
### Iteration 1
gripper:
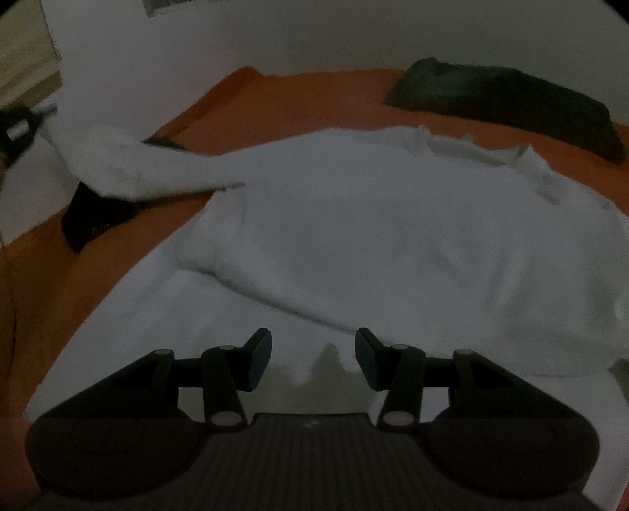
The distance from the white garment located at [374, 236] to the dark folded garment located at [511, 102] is 0.457m.

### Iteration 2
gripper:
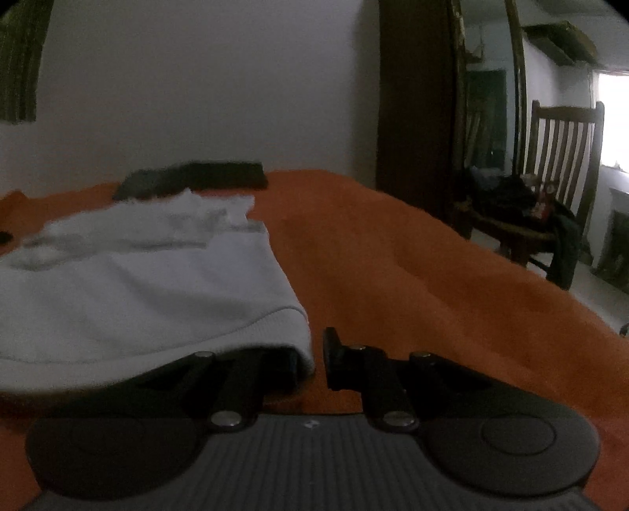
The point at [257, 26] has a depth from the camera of 1.064m.
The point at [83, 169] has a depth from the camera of 1.007m.

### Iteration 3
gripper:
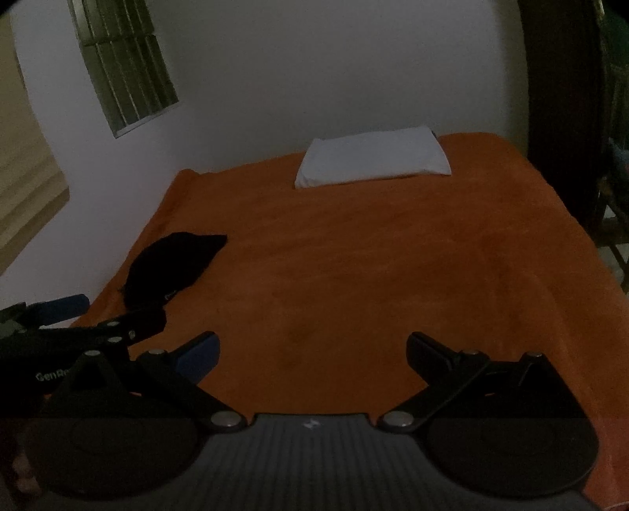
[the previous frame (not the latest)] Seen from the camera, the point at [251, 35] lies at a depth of 1.077m.
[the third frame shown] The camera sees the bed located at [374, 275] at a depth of 0.713m.
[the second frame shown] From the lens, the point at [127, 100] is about 0.982m away.
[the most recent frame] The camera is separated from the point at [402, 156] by 1.048m.
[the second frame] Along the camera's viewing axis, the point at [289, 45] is 1.165m out.
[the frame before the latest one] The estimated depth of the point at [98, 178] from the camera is 1.056m.
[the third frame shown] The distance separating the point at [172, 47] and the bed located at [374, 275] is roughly 1.641m.
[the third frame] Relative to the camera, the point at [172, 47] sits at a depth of 1.130m.
